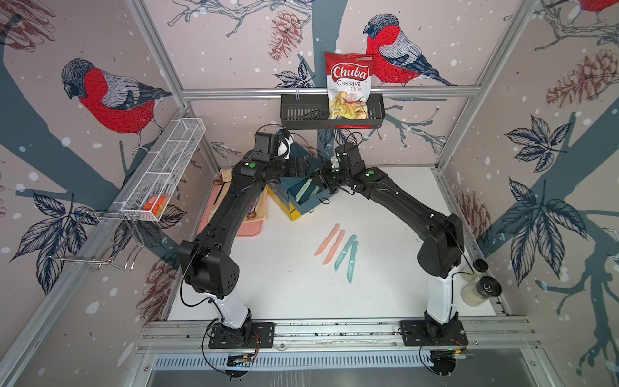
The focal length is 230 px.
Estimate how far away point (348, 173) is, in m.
0.664
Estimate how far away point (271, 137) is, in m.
0.622
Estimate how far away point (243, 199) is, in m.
0.524
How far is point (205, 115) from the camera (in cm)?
105.1
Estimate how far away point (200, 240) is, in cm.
46.1
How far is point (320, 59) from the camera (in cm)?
89.3
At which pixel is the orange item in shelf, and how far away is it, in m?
(157, 208), 0.668 m
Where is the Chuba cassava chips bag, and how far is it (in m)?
(349, 75), 0.833 m
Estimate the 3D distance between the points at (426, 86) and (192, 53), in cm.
91.4
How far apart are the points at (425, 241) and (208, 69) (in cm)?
95.4
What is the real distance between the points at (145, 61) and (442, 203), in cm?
129.7
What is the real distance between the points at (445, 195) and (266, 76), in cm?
96.9
